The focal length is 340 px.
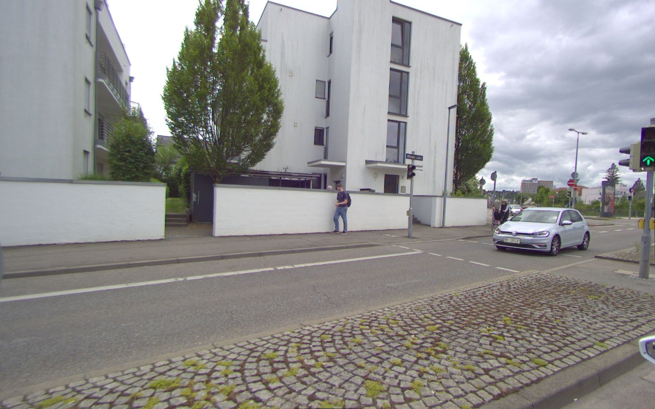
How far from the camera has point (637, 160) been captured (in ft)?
23.0

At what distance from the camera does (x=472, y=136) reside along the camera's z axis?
849 inches

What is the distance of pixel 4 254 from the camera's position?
7035mm

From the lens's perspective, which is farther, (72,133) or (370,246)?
(72,133)

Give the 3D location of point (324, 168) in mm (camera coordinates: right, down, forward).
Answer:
(-312, -2308, 21130)

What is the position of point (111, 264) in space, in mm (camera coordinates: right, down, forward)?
(-4486, 1141, 6882)

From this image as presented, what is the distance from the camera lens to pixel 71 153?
1250cm

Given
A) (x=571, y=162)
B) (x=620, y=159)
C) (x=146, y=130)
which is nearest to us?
(x=620, y=159)

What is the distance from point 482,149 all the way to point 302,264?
1875cm

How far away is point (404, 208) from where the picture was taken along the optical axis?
640 inches

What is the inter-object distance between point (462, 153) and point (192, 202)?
16.7 m

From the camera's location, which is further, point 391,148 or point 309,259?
point 391,148

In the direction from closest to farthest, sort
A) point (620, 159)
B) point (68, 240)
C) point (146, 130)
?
point (620, 159)
point (68, 240)
point (146, 130)

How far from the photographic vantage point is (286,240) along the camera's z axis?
410 inches

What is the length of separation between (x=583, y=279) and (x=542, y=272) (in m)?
0.67

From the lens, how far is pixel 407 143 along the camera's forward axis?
20308mm

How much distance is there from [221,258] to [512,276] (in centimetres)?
614

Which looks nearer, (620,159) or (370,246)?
(620,159)

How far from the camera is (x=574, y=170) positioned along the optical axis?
31.6m

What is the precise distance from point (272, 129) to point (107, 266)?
26.9ft

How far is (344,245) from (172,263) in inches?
202

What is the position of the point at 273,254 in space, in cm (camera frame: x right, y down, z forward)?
(-149, 118, 879)

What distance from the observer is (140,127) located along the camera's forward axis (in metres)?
12.1
